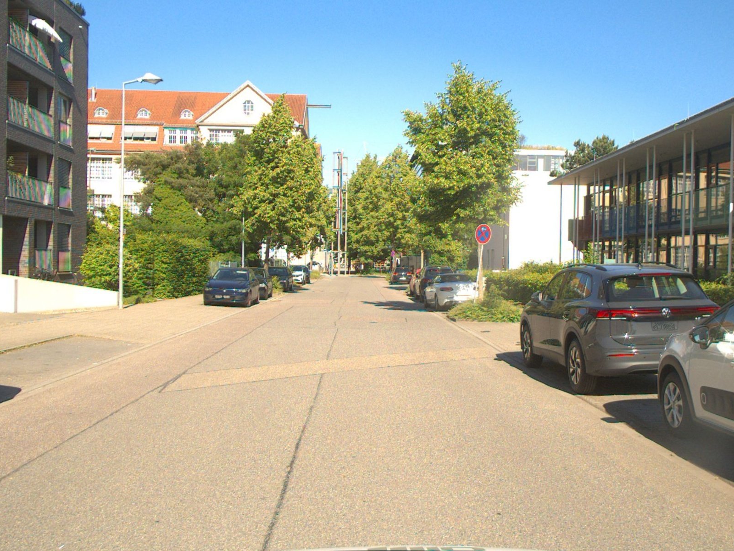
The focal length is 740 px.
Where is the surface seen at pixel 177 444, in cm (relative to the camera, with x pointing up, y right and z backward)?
(-143, -167, -662)

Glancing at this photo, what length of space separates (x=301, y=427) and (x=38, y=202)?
103 feet

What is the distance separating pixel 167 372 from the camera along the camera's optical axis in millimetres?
11245

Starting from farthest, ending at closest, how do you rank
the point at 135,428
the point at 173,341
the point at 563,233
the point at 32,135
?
1. the point at 563,233
2. the point at 32,135
3. the point at 173,341
4. the point at 135,428

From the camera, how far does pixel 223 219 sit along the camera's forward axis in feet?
174

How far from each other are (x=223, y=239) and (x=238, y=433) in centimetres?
4827

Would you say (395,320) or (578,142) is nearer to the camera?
(395,320)

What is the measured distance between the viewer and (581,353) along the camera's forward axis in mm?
9339

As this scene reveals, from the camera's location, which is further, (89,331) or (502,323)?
(502,323)

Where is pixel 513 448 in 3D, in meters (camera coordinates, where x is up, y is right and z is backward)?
(-1.46, 1.30, -6.55)

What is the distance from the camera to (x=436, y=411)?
829cm

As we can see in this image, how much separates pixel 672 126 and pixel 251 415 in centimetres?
2749

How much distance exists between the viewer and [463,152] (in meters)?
24.7

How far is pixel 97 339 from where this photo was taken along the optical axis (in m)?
15.8

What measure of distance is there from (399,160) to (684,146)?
50636mm

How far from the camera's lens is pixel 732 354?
6089 mm

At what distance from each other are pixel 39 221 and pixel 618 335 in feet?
97.9

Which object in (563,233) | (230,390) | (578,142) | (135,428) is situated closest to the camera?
(135,428)

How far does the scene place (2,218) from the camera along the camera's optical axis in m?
29.7

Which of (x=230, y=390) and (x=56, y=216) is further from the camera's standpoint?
(x=56, y=216)

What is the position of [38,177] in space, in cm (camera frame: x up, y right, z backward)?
(431, -1514, -3458)

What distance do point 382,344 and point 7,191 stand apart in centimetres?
2114

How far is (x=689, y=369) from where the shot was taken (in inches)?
268
